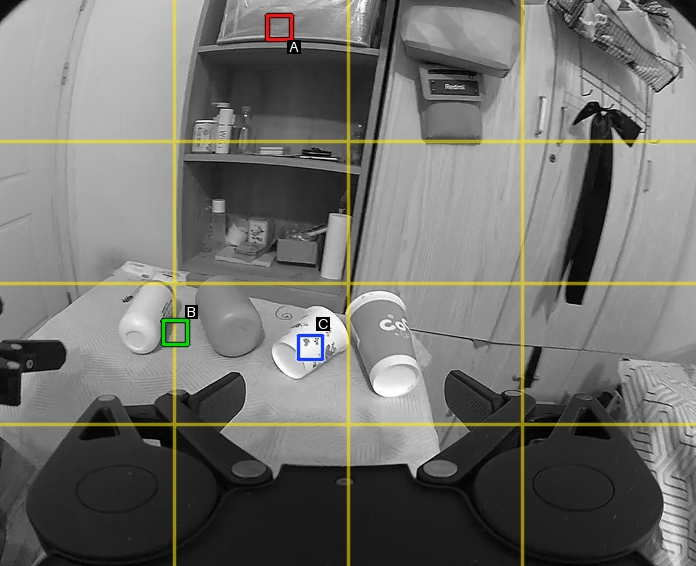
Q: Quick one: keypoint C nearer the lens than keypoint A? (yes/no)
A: yes
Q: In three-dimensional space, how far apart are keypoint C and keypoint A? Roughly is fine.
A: roughly 73 centimetres
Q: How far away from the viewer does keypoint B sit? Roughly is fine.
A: roughly 43 centimetres
